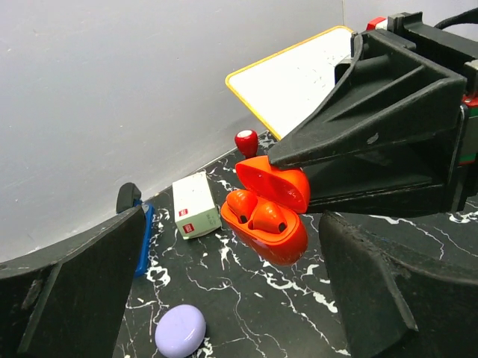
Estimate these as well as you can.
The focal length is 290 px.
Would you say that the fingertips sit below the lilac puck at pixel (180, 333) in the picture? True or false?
False.
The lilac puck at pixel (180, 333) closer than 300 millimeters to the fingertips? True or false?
true
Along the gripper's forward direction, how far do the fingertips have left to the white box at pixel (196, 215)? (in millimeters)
Approx. 128 millimeters.
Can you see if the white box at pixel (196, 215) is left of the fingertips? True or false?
true
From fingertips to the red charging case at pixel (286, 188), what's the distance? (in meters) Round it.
About 0.04 meters straight-line.
